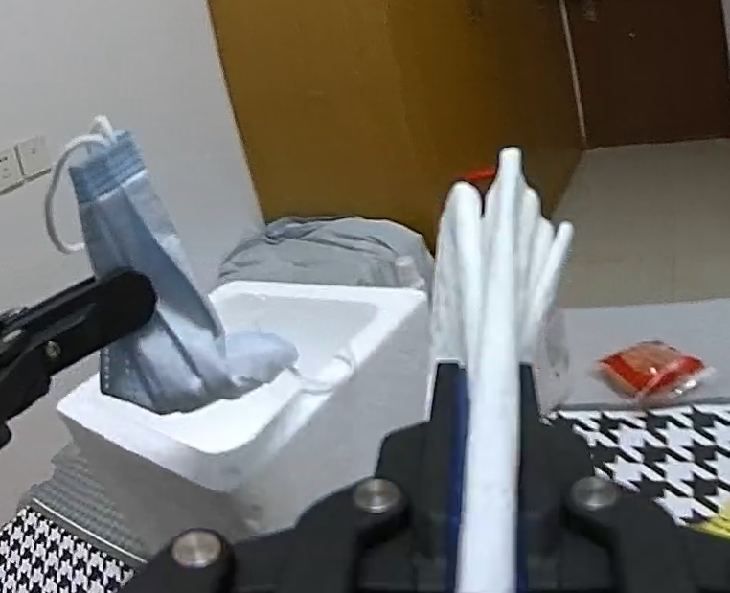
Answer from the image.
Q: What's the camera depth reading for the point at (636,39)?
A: 314.3 centimeters
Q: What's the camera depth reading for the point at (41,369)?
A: 15.0 centimeters
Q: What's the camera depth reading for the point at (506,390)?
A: 9.0 centimeters
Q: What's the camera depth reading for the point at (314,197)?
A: 174.0 centimeters
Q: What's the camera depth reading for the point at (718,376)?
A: 40.8 centimeters
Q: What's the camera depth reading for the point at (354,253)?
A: 150.9 centimeters
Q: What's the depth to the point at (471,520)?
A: 7.4 centimeters
